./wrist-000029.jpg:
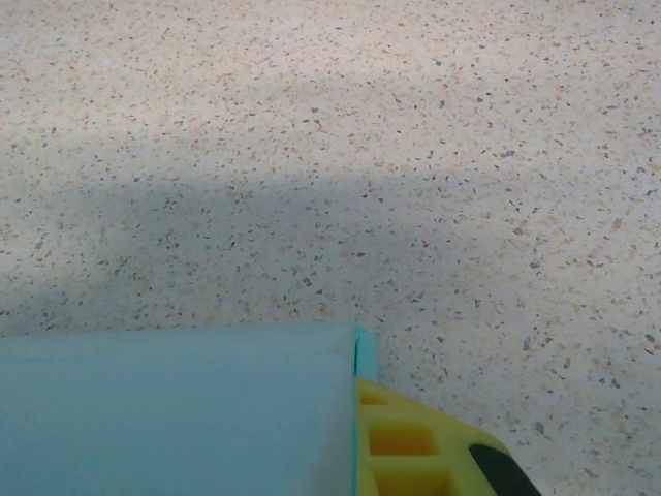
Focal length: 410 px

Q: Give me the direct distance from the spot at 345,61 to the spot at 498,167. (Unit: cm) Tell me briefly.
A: Around 12 cm.
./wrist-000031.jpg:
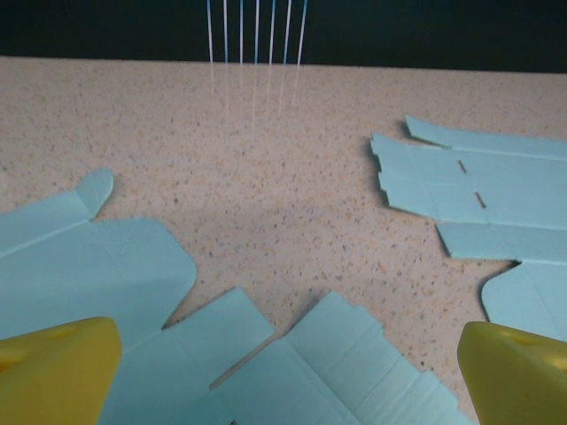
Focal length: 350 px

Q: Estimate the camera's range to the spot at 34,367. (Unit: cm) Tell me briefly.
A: About 7 cm from the camera.
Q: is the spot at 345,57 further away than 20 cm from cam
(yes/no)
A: Yes
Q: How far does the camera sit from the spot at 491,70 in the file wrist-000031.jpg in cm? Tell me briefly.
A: About 49 cm.
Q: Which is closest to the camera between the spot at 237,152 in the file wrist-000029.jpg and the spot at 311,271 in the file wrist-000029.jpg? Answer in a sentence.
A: That would be the spot at 311,271 in the file wrist-000029.jpg.
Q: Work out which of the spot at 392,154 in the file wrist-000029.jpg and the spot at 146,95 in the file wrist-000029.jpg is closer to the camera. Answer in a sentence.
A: It looks like the spot at 392,154 in the file wrist-000029.jpg is nearer.
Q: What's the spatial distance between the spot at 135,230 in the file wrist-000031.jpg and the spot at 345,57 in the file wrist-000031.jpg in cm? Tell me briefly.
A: Close to 35 cm.
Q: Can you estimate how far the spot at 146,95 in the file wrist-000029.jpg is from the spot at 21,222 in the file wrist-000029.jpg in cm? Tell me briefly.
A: Roughly 11 cm in a straight line.
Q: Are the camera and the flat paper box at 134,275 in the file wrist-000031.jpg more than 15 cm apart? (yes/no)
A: Yes
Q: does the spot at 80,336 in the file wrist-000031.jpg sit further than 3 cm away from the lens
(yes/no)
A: Yes
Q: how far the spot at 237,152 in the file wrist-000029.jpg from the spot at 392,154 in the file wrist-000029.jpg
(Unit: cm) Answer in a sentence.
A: I'd say 9 cm.
